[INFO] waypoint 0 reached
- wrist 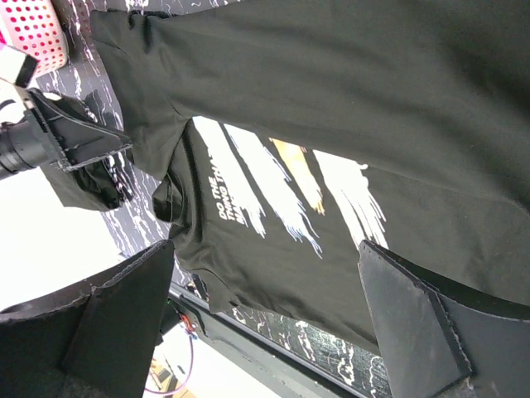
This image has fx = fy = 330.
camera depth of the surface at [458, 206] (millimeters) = 226
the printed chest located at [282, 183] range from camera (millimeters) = 335
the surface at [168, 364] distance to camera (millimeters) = 1177
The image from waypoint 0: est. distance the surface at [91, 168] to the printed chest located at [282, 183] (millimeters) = 496
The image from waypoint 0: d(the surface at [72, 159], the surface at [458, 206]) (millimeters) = 441
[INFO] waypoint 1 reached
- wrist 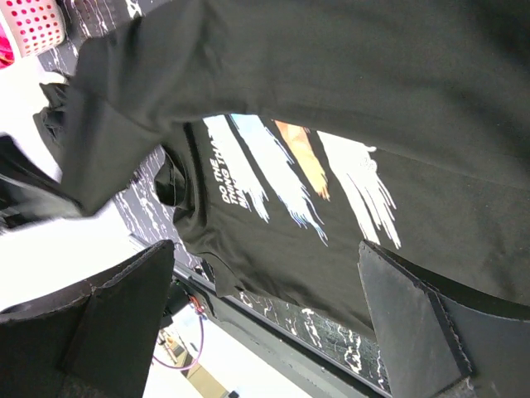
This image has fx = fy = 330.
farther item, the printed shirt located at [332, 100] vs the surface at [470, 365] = printed shirt located at [332, 100]
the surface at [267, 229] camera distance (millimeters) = 392
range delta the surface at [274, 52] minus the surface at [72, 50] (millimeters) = -281
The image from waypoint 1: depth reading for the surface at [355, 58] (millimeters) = 209
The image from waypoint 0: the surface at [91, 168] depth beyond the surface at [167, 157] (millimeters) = 214
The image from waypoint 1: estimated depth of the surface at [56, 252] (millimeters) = 830
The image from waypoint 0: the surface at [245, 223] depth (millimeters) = 413
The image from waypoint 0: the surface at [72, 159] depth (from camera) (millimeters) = 420
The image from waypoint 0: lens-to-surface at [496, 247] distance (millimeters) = 221
